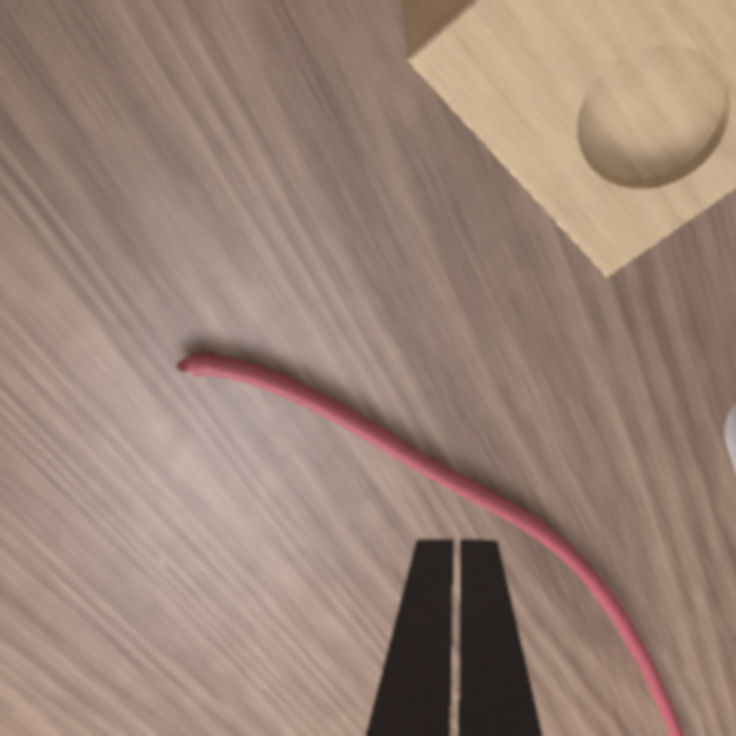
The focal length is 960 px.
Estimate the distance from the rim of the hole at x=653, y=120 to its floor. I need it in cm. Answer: 0.4
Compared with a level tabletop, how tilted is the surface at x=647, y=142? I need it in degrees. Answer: 0
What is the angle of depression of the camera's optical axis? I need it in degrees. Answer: 51
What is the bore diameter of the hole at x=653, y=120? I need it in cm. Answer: 2.9
